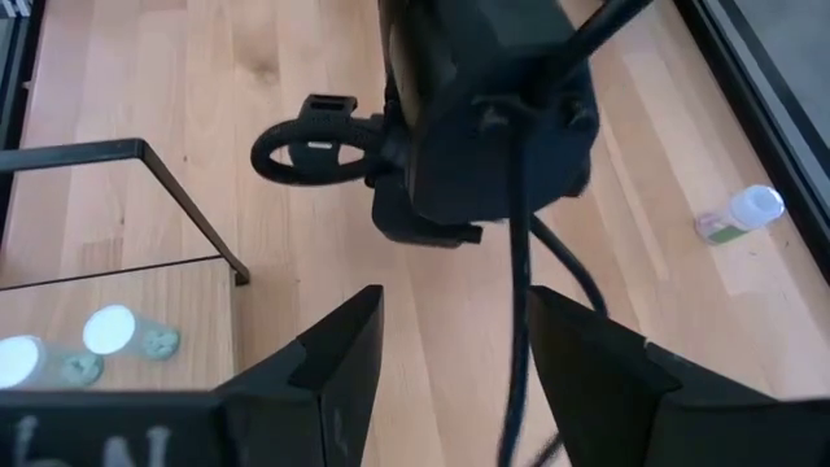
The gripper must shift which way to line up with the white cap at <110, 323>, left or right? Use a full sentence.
The white cap at <110, 323> is positioned to the gripper's left.
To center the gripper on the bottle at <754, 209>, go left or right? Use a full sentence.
Compared with the jaws, the bottle at <754, 209> is off to the right.
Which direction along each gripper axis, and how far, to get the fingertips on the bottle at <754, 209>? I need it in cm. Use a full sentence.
Measured from the fingertips in the tool frame, the bottle at <754, 209> lies 27.4 centimeters right, 4.7 centimeters down and 23.9 centimeters forward.
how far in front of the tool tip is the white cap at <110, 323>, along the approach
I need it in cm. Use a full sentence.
To be level with the white cap at <110, 323>, the gripper must still advance 10.1 centimeters.
